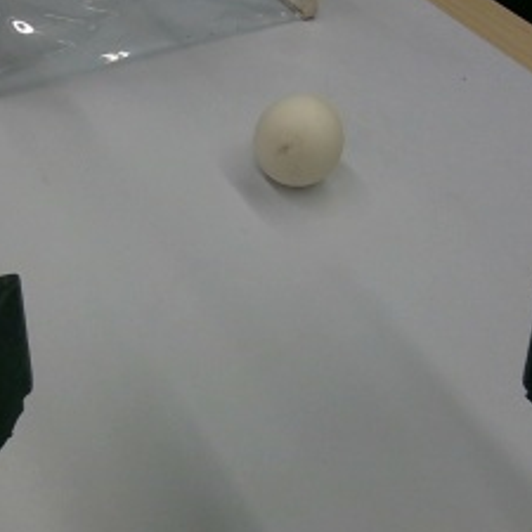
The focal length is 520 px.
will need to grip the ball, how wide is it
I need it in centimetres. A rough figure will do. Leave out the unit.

4

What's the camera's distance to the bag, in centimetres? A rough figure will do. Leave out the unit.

30

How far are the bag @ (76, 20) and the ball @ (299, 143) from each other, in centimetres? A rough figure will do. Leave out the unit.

18

